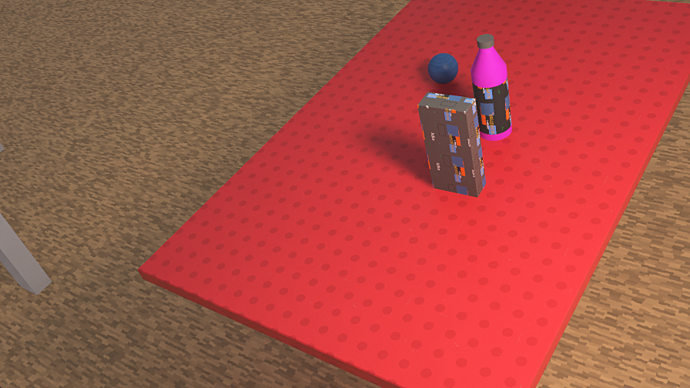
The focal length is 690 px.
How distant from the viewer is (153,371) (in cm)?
200.0

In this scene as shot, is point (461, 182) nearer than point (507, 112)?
Yes

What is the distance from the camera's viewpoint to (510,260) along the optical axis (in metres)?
1.12

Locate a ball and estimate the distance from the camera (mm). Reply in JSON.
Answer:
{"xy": [443, 68], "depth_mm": 1494}

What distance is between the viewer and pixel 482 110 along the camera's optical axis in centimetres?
131.7

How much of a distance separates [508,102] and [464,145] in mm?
200

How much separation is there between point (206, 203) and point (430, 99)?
52.1 centimetres

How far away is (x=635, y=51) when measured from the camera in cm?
146.9

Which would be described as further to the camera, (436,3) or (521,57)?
(436,3)

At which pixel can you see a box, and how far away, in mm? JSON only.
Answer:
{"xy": [453, 143], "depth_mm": 1186}

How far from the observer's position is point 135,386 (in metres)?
1.98

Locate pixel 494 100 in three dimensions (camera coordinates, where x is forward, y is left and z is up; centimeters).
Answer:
(129.2, -27.7, 17.4)

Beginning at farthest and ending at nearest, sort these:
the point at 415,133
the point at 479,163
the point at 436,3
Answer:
1. the point at 436,3
2. the point at 415,133
3. the point at 479,163

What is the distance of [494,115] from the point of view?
1.31 m

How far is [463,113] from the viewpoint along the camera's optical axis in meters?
1.13

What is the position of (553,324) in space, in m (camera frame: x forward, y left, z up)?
(1.012, -0.304, -0.190)

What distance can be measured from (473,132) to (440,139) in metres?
0.06

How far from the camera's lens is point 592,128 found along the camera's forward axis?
1316 mm

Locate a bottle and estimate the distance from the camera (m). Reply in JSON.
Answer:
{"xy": [490, 91], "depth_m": 1.279}

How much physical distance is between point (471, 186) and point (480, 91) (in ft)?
0.61
